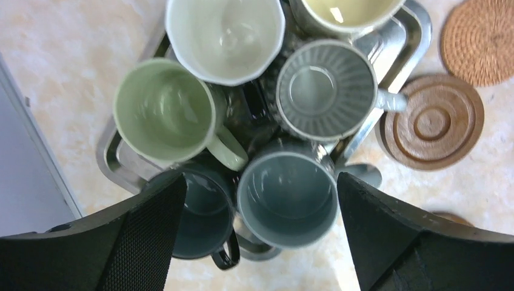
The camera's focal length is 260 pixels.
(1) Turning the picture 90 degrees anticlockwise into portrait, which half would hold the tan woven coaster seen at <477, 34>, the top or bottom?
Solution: Top
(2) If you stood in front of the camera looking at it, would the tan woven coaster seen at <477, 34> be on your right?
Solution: No
